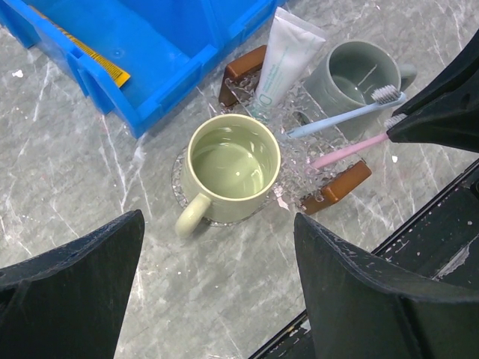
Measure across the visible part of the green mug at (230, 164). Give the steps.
Physical span ≈ 11.7 cm
Endpoints: (225, 222), (236, 114)
Span in the image = √((236 − 225)² + (222 − 114)²) = 109 px
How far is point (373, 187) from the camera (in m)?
0.427
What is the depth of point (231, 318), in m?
0.356
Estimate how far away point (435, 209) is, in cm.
43.1
